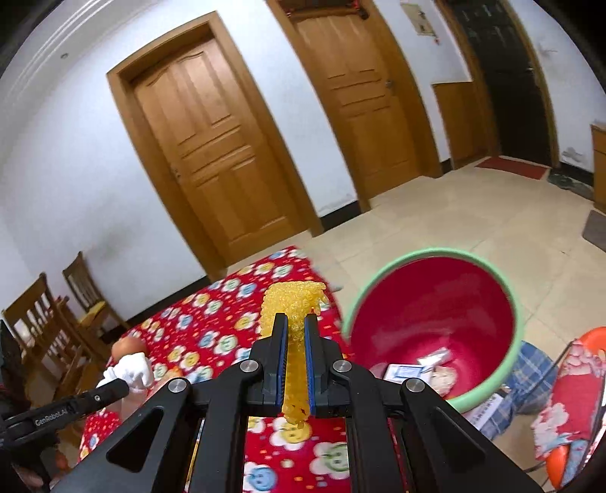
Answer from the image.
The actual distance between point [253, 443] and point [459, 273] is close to 0.35 meters.
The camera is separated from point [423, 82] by 1.42 meters.
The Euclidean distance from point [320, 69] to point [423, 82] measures 0.94 meters.
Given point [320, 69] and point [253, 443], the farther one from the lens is point [320, 69].
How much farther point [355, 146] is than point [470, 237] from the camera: 0.73 meters.
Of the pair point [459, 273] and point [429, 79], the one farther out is point [429, 79].
